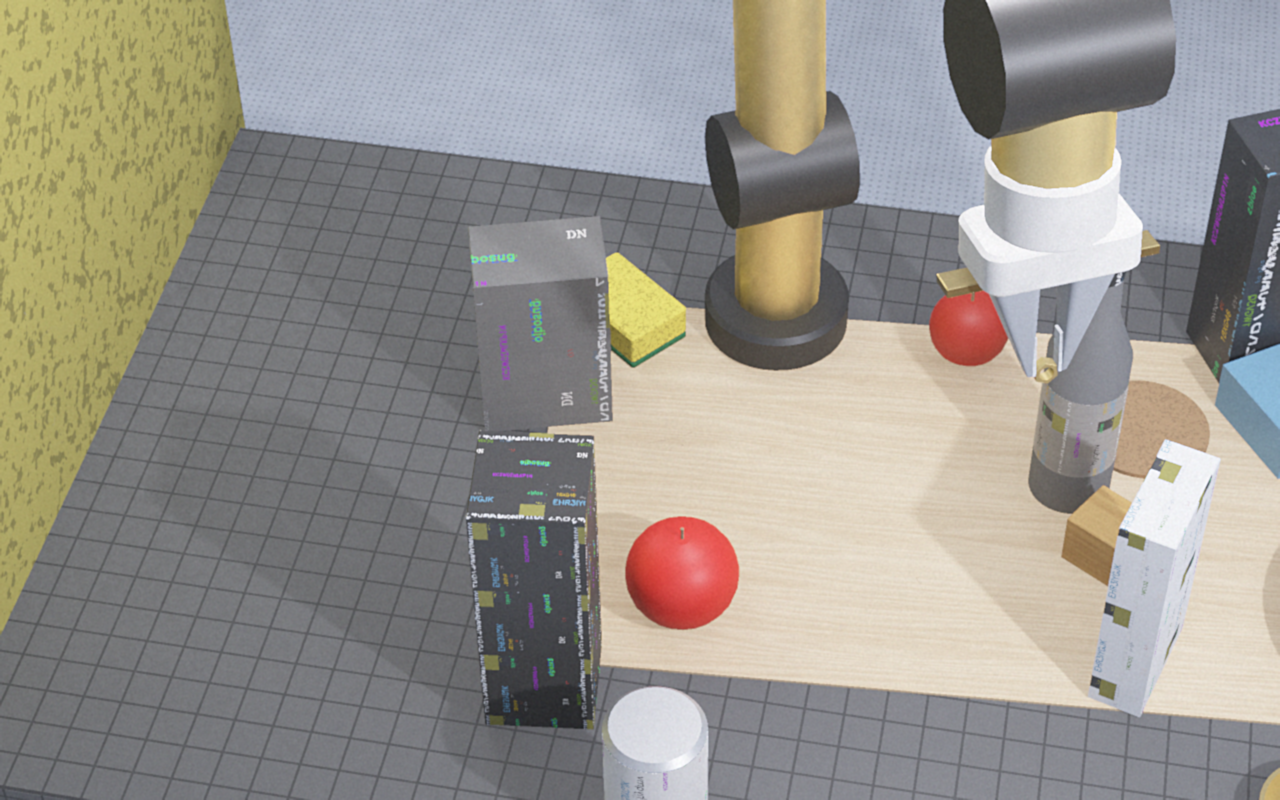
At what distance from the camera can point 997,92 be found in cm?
128.0

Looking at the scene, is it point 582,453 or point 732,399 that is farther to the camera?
point 732,399

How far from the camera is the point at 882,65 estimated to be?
3543mm

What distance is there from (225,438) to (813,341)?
0.452 metres

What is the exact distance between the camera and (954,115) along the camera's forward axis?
3466 millimetres

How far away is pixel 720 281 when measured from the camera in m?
1.982

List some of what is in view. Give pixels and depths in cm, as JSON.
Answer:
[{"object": "bottle", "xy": [1083, 411], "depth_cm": 177.9}]

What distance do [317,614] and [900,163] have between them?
1759 millimetres

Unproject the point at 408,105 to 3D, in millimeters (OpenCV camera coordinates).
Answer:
(-318, -404, 3496)

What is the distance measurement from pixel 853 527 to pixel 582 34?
1.866 metres

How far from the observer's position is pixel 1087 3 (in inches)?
50.06

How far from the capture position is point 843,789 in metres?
1.696

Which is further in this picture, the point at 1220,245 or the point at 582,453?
the point at 1220,245

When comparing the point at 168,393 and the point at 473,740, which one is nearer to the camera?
the point at 473,740

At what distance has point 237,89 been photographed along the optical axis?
84.82 inches

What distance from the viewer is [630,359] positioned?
196.0cm

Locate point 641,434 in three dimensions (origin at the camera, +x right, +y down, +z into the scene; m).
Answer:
(0.001, 0.026, 1.918)

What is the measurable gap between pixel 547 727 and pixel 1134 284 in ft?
2.062
